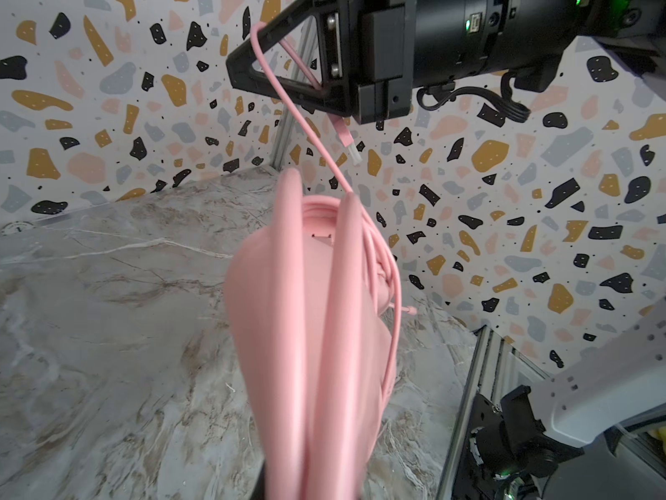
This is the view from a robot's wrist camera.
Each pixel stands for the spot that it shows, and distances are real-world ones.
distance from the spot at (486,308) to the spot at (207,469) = 26.8 in
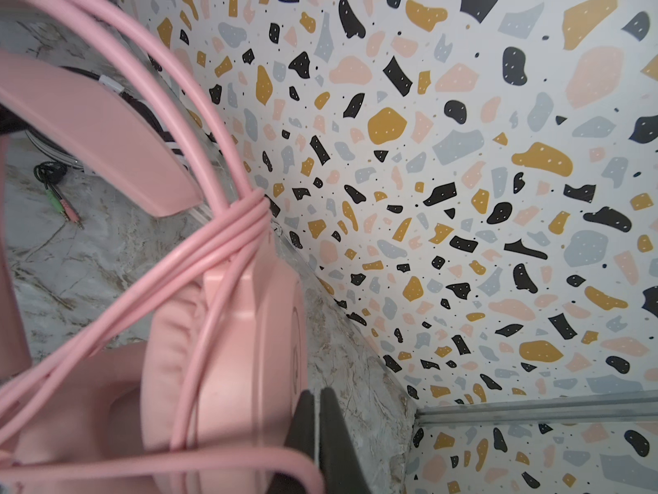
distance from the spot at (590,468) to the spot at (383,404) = 14.5 in
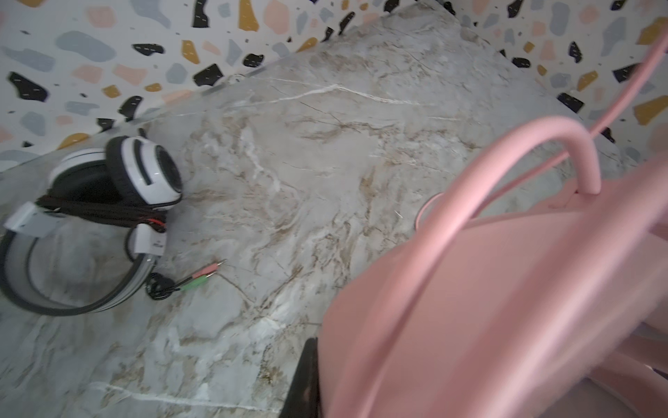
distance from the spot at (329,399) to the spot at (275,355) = 11.0 in
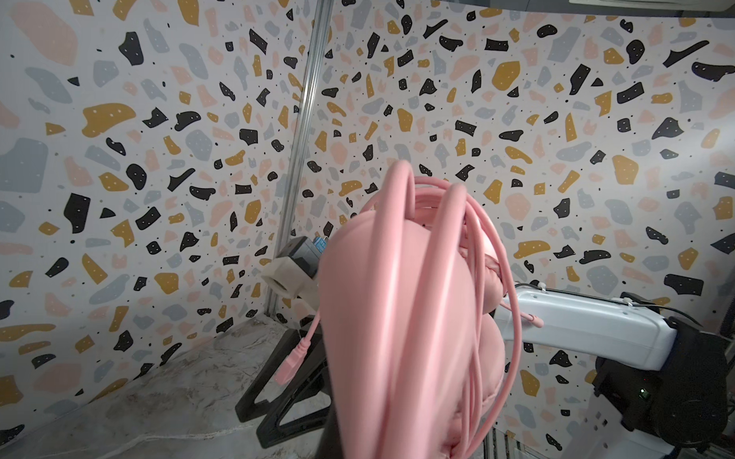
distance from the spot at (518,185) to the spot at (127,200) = 32.0 in
